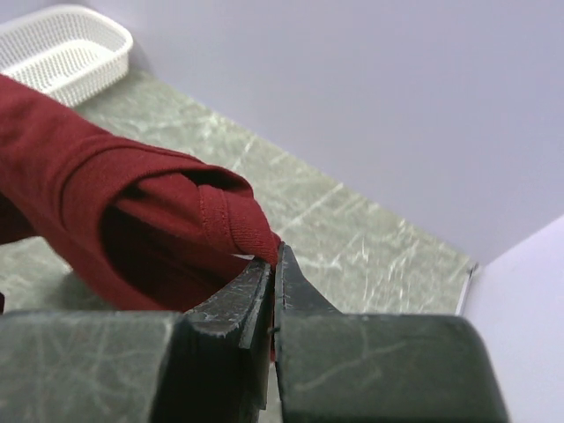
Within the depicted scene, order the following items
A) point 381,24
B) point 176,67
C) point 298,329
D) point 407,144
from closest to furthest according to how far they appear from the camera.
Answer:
point 298,329 → point 381,24 → point 407,144 → point 176,67

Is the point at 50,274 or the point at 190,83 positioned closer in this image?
the point at 50,274

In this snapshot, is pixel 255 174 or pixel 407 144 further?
pixel 255 174

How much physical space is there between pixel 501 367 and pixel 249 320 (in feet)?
1.92

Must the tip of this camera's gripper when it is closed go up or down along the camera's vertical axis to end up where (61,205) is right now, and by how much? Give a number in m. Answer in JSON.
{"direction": "up", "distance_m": 0.020}

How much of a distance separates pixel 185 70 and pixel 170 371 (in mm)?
907

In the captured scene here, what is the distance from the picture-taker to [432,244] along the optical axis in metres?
0.76

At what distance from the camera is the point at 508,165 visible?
0.58 meters

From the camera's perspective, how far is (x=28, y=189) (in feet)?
0.47

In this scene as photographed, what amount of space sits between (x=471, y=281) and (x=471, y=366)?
806 millimetres

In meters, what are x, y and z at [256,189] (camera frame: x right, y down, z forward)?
(-0.069, -0.045, 0.757)

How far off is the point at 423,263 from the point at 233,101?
0.56 m

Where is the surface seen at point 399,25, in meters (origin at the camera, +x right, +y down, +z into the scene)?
(0.169, -0.281, 0.525)

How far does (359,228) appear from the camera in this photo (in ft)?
2.46

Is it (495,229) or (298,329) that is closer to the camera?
(298,329)

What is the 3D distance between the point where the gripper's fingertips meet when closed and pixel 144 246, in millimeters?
69

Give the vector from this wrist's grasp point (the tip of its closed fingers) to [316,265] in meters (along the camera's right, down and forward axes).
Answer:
(0.060, 0.091, 0.533)

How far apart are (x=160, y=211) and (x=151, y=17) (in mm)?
823

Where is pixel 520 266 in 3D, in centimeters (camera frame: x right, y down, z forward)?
(41.8, 10.2, 61.9)

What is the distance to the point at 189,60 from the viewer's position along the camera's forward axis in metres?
0.80

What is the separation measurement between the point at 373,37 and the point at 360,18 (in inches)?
1.36

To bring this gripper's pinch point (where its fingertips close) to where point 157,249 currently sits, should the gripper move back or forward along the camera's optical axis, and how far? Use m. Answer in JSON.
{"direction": "forward", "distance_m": 0.022}

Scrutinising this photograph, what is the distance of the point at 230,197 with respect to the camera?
0.13m

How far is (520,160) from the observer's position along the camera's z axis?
22.28 inches

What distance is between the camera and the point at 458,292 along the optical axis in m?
0.71

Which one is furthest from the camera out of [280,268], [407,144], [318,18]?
[407,144]

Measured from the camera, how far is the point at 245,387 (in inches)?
2.54
